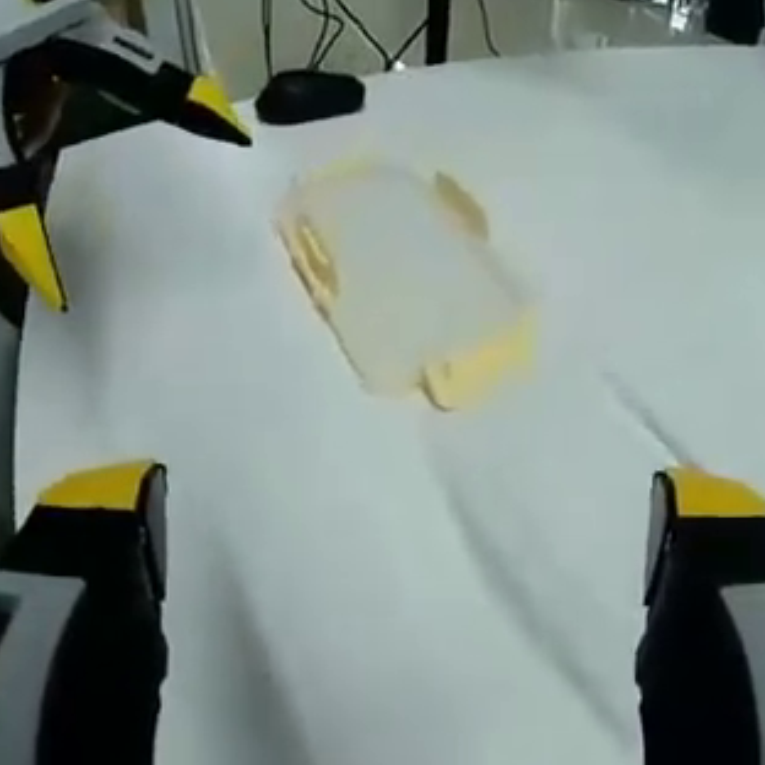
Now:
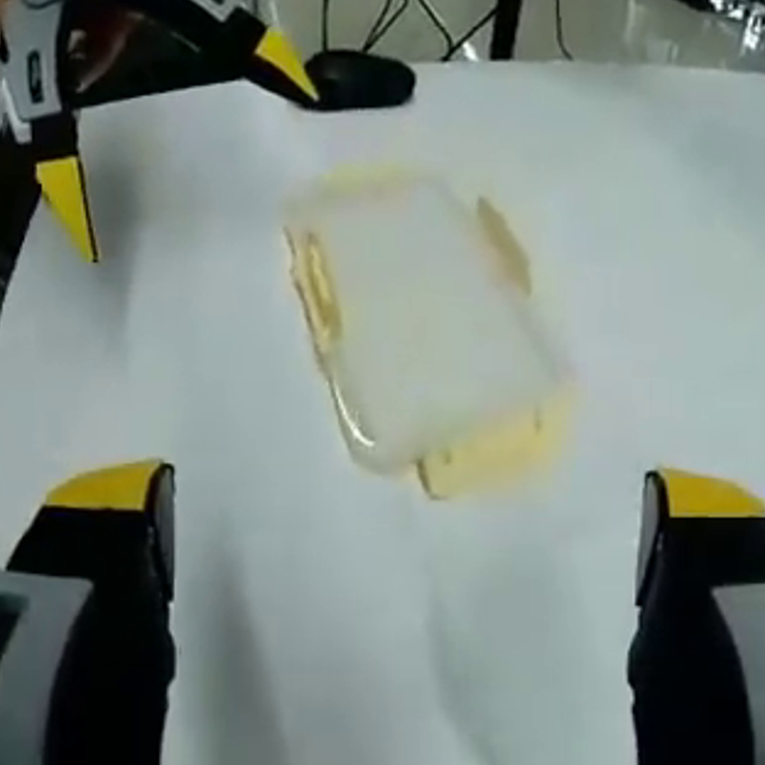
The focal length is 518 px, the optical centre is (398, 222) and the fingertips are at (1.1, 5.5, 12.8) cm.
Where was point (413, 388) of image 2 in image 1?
[404, 328]
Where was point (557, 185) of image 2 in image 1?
[509, 162]
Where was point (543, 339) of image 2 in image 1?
[505, 274]
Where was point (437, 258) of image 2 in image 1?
[408, 225]
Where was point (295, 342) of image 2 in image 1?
[299, 306]
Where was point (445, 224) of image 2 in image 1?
[411, 197]
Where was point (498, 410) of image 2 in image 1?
[477, 335]
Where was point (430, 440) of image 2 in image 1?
[426, 365]
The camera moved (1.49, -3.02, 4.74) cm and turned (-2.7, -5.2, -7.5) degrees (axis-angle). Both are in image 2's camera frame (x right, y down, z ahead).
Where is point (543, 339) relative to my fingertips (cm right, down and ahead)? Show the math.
Same point in image 1: (505, 274)
Lens distortion: small
With the camera's turn undone = (505, 274) rotated by (2.7, 5.2, 7.5) degrees = (548, 267)
Parallax in y = 267 - 339 = -72 px
Pixels from centre = 267 - 222 = 45 px
Depth = (focal length × move down - pixels from centre × move ahead) / parallax = (518 × (-3.02) - 45 × 4.74) / (-72) = (-1564.36 - 213.3) / (-72) = -1777.66 / (-72) = 24.7 cm
Right of the camera ≈ 7.2 cm
Down from the camera ≈ 5.8 cm
From the fingertips = (right, down, depth) - fingertips = (7.2, 5.8, 24.7) - (1.1, 5.5, 12.8) = (6.1, 0.3, 11.9) cm
Would the fingertips close on that exact spot? no
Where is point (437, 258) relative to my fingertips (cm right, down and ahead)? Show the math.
Same point in image 1: (408, 225)
Lens distortion: small
With the camera's turn undone = (408, 225) rotated by (2.7, 5.2, 7.5) degrees = (456, 205)
Parallax in y = 205 - 258 = -53 px
Pixels from centre = 205 - 222 = -17 px
Depth = (focal length × move down - pixels from centre × move ahead) / parallax = (518 × (-3.02) - (-17) × 4.74) / (-53) = (-1564.36 - (-80.58)) / (-53) = -1483.78 / (-53) = 28.0 cm
Right of the camera = (x - centre x) × depth / focal length = (437 - 398) × 28.0 / 518 = 2.1 cm
Down from the camera = (y - centre y) × depth / focal length = (258 - 222) × 28.0 / 518 = 1.9 cm
From the fingertips = (right, down, depth) - fingertips = (2.1, 1.9, 28.0) - (1.1, 5.5, 12.8) = (1.0, -3.6, 15.2) cm
Would the fingertips close on that exact spot? no
